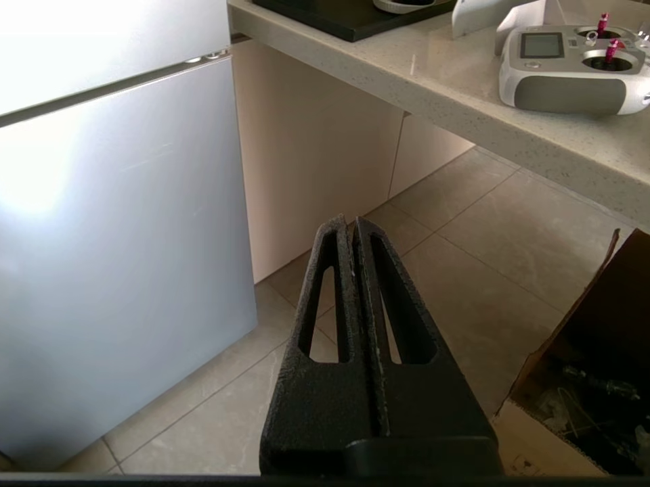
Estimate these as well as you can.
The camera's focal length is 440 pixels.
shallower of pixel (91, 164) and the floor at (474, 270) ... pixel (91, 164)
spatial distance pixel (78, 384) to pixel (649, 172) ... 0.978m
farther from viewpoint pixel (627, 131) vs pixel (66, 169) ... pixel (66, 169)
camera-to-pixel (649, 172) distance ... 0.418m
